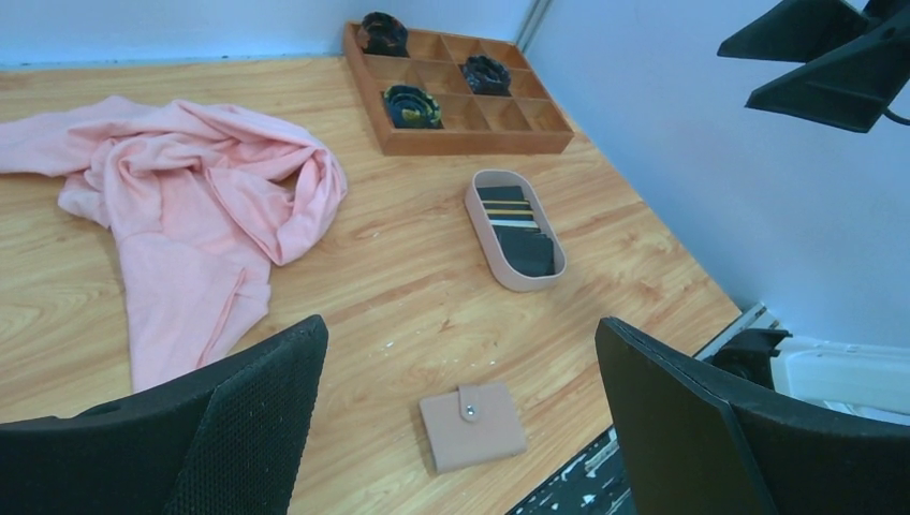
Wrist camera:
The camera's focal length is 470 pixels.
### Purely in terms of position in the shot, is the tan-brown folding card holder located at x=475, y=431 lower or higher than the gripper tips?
In the shot, the tan-brown folding card holder located at x=475, y=431 appears lower than the gripper tips.

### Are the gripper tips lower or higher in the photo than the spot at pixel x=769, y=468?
In the photo, the gripper tips appear higher than the spot at pixel x=769, y=468.

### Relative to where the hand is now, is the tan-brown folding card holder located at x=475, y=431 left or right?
right

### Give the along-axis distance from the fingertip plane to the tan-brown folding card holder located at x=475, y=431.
It's 9.3 cm.

